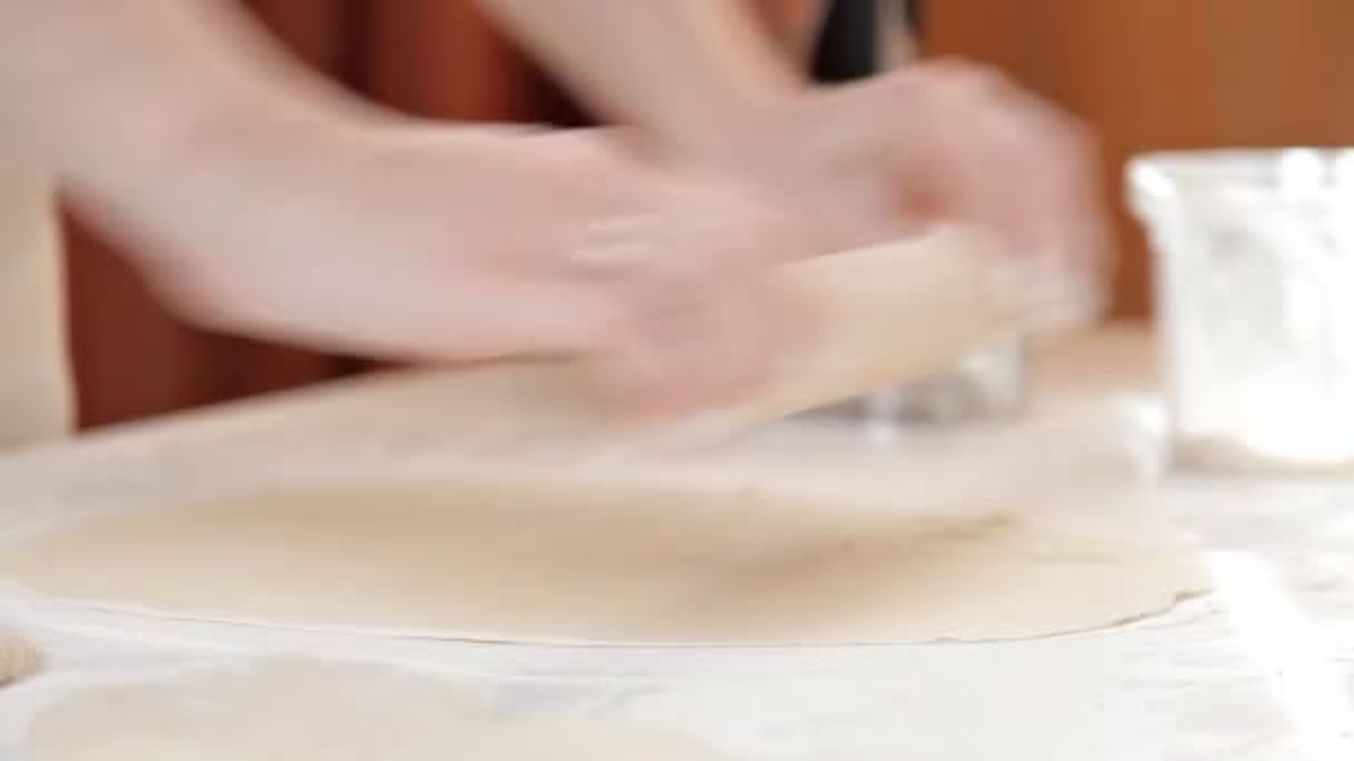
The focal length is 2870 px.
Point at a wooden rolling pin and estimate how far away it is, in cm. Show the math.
Pixel: (834, 366)
Endpoints: (455, 423), (1043, 281)
Size in the image = √((1043 - 455)² + (423 - 281)²) = 605 px
Actual size ≈ 29.0 cm
Depth = focal length × actual size / size in the image = 2870 × 29.0 / 605 = 137.6 cm
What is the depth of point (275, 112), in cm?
112.0
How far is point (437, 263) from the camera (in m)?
1.103
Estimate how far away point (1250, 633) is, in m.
1.178
